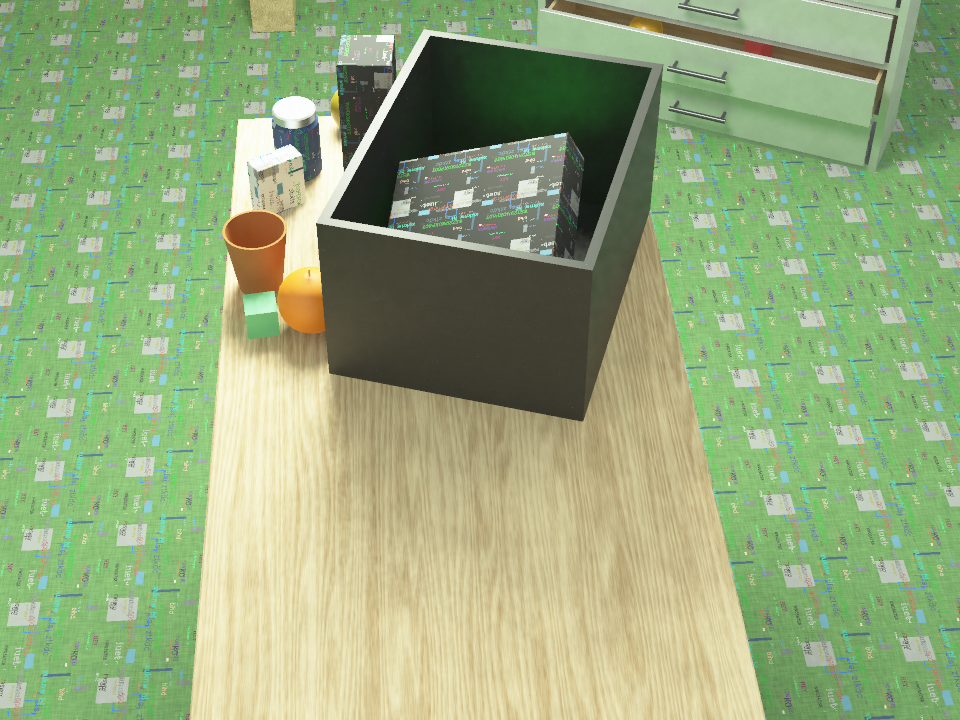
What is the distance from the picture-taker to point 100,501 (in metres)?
2.73

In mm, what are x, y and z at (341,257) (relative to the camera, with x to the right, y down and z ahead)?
(-149, -110, 1738)

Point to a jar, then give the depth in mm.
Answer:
(298, 131), 2075 mm

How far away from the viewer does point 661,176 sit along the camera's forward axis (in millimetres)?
3403

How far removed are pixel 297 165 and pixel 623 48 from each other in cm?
150.0

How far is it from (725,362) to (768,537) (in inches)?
16.71

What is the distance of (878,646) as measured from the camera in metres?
2.51

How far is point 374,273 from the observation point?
1.74 meters

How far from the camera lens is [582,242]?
203.6 centimetres

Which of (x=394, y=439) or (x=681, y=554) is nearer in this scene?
(x=681, y=554)

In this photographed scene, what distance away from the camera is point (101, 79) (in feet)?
12.04

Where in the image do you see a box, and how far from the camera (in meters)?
(277, 180), 2.052 meters

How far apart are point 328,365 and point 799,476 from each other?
3.885 feet

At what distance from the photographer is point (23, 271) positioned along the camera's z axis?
10.415ft

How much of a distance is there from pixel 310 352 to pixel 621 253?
0.38 m

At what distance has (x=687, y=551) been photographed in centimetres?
167.1

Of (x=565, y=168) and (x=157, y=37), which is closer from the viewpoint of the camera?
(x=565, y=168)

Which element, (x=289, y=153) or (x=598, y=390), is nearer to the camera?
(x=598, y=390)

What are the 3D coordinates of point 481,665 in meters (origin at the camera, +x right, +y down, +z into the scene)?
(0.001, 0.296, 1.566)
